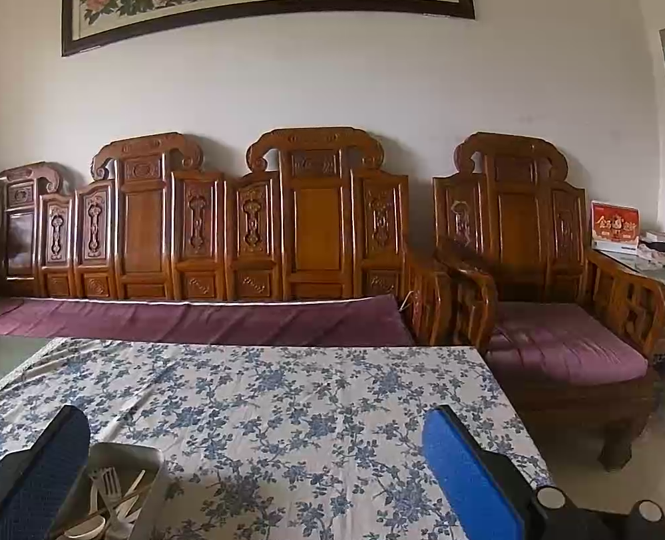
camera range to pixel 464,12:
138cm.
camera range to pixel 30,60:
141cm.
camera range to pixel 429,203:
159cm.
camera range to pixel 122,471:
48cm.
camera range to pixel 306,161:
152cm.
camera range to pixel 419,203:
159cm.
